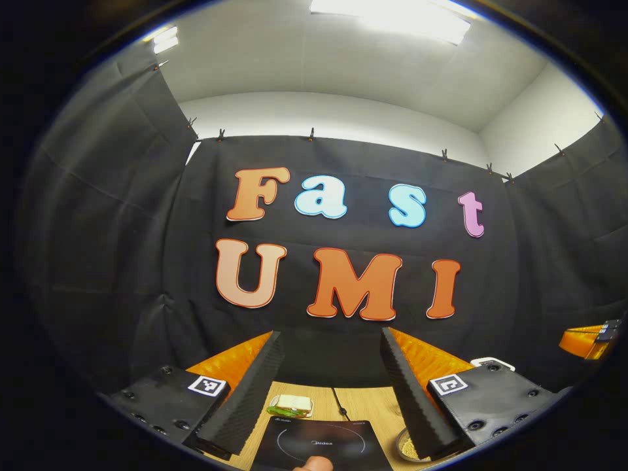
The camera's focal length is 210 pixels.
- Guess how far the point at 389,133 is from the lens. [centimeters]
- Depth: 186.0 cm.
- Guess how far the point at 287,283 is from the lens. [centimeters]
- Depth: 81.7 cm.
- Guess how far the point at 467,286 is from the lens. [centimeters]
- Depth: 77.3 cm.
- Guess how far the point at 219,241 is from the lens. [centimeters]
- Depth: 88.8 cm.
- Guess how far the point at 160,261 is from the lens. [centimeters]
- Depth: 77.7 cm.
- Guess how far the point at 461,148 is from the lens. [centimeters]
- Depth: 181.0 cm.
